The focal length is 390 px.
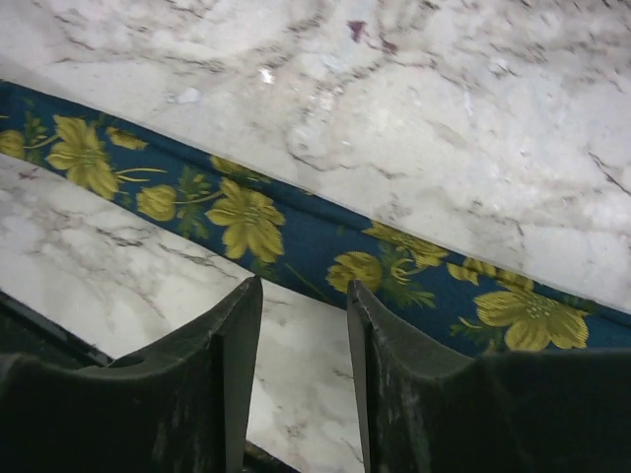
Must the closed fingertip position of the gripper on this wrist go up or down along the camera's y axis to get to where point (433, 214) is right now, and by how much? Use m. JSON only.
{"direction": "up", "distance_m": 0.030}

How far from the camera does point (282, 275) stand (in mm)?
183

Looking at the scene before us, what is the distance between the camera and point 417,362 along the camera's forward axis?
0.072 metres

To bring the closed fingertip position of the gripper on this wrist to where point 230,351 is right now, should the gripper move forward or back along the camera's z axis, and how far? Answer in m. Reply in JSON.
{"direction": "back", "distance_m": 0.052}

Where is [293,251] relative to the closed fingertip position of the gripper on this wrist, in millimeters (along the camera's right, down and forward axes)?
(-6, -14, 30)

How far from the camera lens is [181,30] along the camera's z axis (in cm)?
18.8

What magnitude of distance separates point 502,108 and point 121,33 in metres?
0.189

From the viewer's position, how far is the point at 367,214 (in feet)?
0.581

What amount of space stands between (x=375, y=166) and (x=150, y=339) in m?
0.154

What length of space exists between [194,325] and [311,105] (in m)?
0.119

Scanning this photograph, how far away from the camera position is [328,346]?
7.44 inches

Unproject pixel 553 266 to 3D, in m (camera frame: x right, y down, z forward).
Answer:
(0.099, 0.011, 0.161)

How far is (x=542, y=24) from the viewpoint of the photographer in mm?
152

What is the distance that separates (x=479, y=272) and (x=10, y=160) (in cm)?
26.2

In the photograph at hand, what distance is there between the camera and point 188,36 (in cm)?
18.8

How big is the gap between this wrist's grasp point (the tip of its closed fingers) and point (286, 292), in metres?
0.044

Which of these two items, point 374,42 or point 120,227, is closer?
point 374,42

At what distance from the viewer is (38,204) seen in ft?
0.727

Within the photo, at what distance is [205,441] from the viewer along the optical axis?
77 millimetres

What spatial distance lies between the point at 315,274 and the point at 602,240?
0.394 feet

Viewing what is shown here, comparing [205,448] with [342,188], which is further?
[342,188]

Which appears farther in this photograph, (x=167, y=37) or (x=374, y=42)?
(x=167, y=37)

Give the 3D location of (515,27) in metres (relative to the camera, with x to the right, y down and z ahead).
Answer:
(0.079, -0.086, 0.154)

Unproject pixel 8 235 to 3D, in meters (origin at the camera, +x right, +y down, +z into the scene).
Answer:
(-0.187, -0.003, 0.230)

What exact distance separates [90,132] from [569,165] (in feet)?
0.727

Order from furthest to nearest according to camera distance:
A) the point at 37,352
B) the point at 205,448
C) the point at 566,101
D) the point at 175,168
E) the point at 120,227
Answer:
the point at 37,352, the point at 120,227, the point at 175,168, the point at 566,101, the point at 205,448

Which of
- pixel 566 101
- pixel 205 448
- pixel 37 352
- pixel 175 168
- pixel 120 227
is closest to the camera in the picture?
pixel 205 448
